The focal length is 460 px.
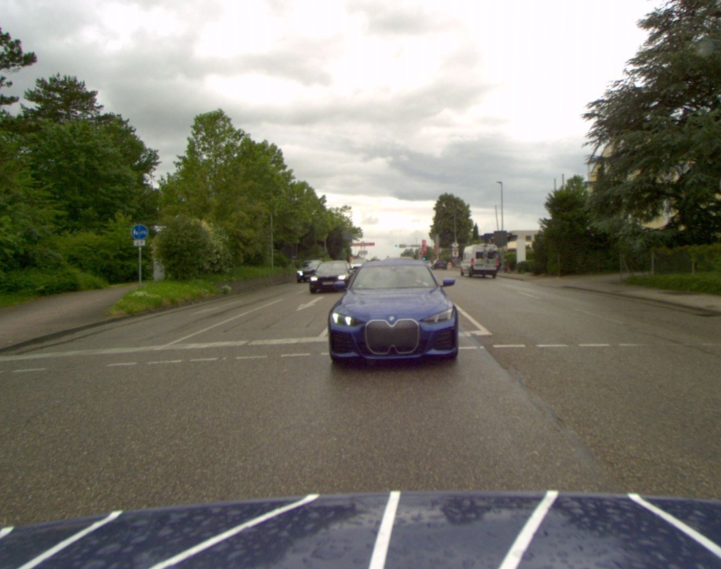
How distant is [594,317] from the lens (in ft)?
37.9

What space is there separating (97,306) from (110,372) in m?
12.2

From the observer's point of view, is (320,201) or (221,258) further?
(320,201)

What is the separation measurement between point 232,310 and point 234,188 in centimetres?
1435

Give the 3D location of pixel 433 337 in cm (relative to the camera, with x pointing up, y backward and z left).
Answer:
(-73, -645, -105)

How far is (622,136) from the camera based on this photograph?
21.5 meters

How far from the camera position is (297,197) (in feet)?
136

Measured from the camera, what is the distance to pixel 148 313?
51.6ft

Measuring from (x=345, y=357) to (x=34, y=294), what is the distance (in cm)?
2234

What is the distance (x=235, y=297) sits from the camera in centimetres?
2279

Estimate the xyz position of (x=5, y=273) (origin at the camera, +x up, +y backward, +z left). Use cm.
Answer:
(59, -2343, 1658)

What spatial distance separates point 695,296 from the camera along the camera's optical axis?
1502cm

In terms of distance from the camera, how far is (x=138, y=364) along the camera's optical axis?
8.35 m

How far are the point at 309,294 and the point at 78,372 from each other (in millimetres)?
14400

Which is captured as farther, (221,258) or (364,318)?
(221,258)

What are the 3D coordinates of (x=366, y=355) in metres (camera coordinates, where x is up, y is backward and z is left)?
(-0.91, -6.14, -0.12)

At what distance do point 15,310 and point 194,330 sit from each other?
1077 centimetres

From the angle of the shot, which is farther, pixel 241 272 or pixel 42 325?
pixel 241 272

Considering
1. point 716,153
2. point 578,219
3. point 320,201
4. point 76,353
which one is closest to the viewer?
point 76,353

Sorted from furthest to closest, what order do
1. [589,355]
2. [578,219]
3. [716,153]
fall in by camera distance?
[578,219]
[716,153]
[589,355]

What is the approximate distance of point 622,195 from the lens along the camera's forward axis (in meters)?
18.9

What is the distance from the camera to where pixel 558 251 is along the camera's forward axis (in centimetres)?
2904

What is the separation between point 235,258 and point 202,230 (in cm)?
388
